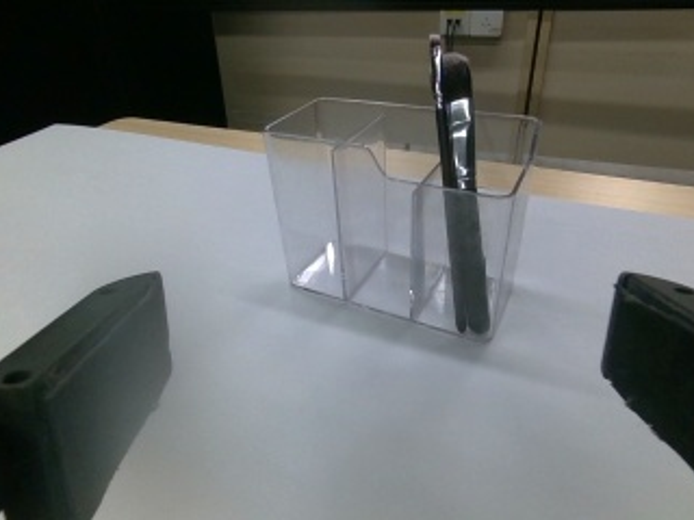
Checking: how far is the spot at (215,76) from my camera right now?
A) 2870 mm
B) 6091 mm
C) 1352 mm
C
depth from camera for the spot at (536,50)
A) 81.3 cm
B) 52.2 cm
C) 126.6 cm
C
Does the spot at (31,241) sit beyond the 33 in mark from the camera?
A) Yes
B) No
B
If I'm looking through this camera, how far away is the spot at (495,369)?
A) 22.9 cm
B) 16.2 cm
A
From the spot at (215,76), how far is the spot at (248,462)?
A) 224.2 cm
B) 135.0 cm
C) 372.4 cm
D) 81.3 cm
B
